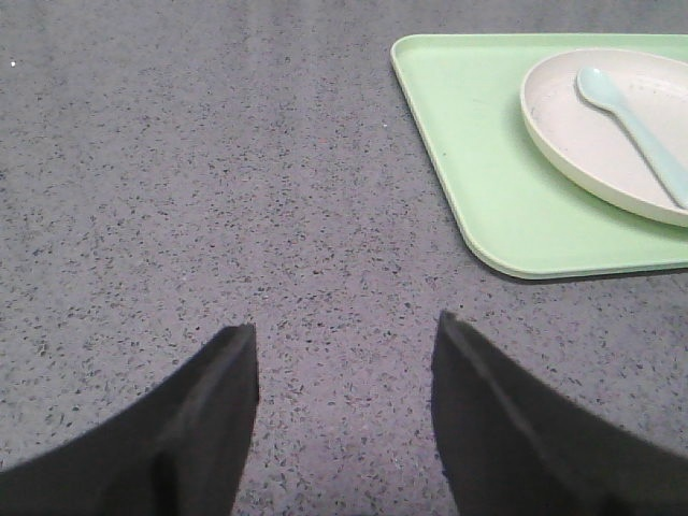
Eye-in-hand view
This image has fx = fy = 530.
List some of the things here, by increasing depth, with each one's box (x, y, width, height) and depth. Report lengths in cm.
- green tray: [391, 34, 297, 246], 33.3 cm
- white plate: [520, 48, 168, 179], 38.6 cm
- light blue spoon: [576, 68, 112, 141], 42.3 cm

